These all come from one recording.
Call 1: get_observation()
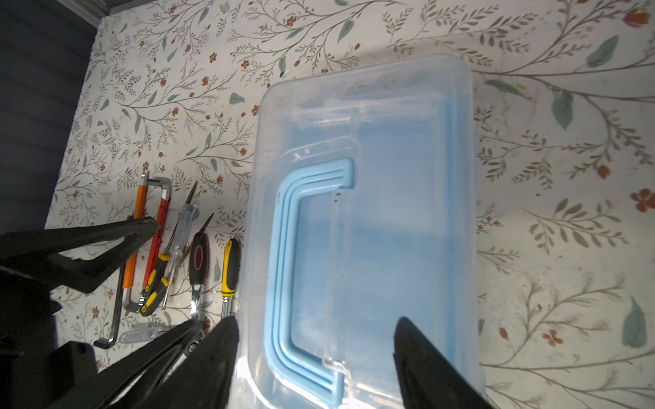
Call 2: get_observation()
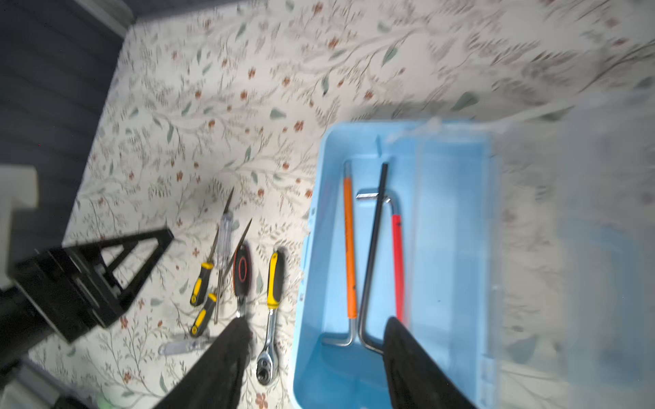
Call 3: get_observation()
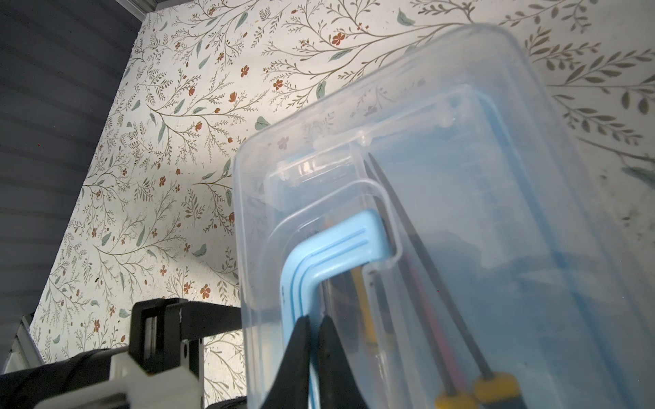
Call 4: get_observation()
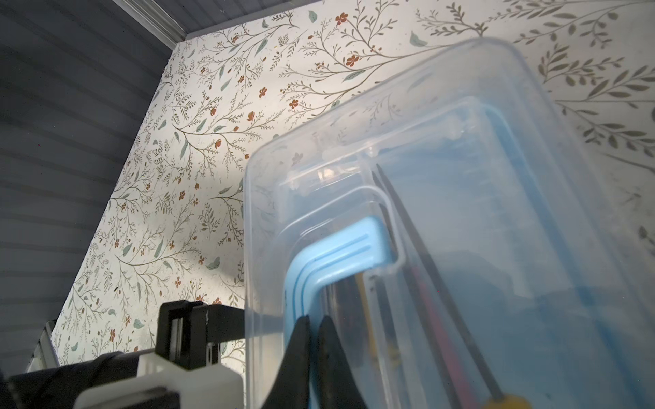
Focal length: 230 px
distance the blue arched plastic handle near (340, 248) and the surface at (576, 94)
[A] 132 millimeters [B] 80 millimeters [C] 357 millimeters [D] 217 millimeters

[D] 217 millimeters

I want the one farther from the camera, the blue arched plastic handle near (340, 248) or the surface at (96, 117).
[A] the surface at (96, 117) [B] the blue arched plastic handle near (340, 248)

[A] the surface at (96, 117)

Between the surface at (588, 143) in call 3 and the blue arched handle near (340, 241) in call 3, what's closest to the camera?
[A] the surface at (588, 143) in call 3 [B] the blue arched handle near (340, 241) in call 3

[B] the blue arched handle near (340, 241) in call 3

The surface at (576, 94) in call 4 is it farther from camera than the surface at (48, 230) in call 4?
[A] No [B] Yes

[A] No

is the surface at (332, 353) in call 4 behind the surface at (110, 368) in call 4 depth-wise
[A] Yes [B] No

[B] No

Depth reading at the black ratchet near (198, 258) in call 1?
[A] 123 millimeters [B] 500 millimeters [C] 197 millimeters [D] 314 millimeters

[D] 314 millimeters

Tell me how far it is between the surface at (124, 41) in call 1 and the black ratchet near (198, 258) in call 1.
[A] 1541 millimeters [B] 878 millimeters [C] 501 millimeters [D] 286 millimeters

[C] 501 millimeters

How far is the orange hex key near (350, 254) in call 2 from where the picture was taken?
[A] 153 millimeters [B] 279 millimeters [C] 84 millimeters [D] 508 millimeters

[B] 279 millimeters

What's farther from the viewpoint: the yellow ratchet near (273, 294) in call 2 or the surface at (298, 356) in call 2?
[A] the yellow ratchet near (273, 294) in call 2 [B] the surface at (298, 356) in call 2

[A] the yellow ratchet near (273, 294) in call 2

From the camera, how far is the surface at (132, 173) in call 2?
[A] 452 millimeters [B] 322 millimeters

[A] 452 millimeters

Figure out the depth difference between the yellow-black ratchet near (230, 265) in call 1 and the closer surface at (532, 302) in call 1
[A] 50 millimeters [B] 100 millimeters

[B] 100 millimeters

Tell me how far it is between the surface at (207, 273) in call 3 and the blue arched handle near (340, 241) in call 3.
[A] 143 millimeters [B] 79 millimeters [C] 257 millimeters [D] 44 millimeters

[C] 257 millimeters

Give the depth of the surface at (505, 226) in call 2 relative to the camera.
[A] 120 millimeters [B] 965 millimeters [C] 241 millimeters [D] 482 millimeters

[C] 241 millimeters

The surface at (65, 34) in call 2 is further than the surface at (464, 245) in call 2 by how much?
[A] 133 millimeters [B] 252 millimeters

[B] 252 millimeters

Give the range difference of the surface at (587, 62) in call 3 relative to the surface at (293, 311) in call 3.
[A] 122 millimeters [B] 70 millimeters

[B] 70 millimeters

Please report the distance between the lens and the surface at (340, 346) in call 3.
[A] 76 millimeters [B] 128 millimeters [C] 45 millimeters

[A] 76 millimeters

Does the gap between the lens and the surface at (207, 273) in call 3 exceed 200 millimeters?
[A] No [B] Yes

[B] Yes

